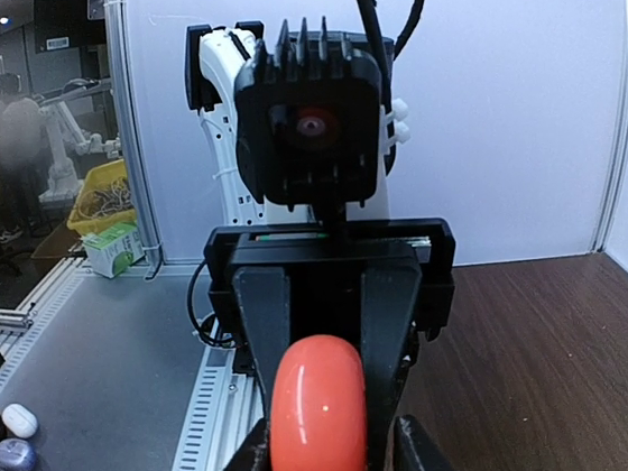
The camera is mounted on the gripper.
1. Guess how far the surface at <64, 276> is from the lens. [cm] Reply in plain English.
The surface at <64, 276> sits 73.1 centimeters from the camera.
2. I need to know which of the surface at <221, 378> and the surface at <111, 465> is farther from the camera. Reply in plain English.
Looking at the surface at <221, 378> and the surface at <111, 465>, the one further back is the surface at <221, 378>.
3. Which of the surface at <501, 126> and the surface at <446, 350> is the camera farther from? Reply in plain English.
Of the surface at <501, 126> and the surface at <446, 350>, the more remote from the camera is the surface at <501, 126>.
